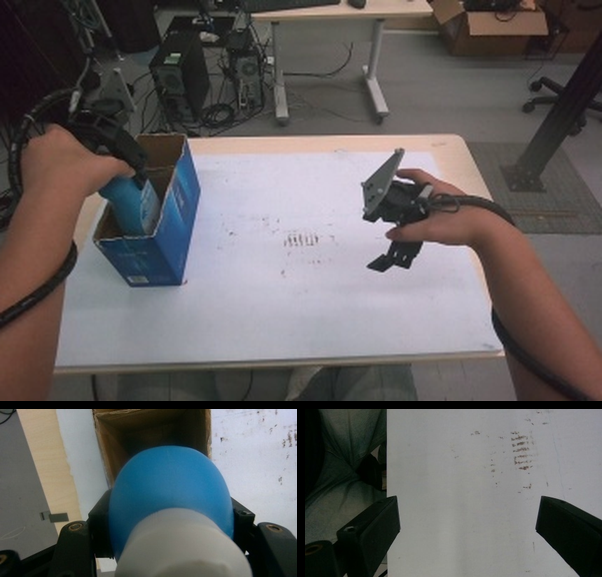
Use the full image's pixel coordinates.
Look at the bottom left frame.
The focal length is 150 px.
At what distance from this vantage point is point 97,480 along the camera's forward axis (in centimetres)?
31.7

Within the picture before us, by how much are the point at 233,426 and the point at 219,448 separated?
0.153ft

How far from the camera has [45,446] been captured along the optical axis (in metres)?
0.317

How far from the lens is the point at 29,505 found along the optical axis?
1.041 metres

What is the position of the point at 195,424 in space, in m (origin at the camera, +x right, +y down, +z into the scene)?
(0.050, -0.074, 0.163)

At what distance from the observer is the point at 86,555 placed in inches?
2.53

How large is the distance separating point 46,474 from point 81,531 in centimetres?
32.1

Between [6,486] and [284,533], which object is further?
[6,486]

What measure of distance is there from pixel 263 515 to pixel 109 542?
0.351 metres

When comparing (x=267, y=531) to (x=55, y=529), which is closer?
(x=267, y=531)

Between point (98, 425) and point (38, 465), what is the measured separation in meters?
0.277

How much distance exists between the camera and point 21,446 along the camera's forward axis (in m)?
0.964

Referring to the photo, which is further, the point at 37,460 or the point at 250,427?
the point at 37,460

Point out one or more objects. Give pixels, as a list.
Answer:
- white cap (182, 547)

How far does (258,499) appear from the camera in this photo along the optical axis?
0.311 metres

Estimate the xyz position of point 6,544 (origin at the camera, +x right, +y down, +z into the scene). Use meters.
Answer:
(-1.045, 0.382, 1.112)

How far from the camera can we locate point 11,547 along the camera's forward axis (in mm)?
1117

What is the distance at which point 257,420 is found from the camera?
27.8cm
